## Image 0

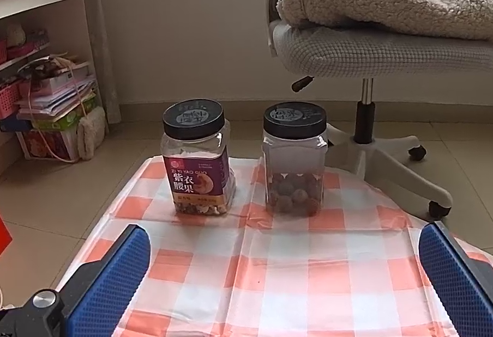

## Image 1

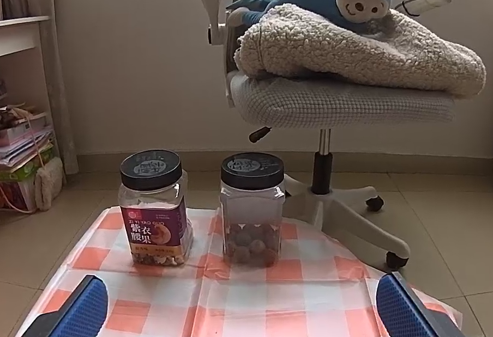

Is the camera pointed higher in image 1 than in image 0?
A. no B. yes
B
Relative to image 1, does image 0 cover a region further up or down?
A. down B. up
A
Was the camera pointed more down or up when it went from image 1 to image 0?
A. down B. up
A
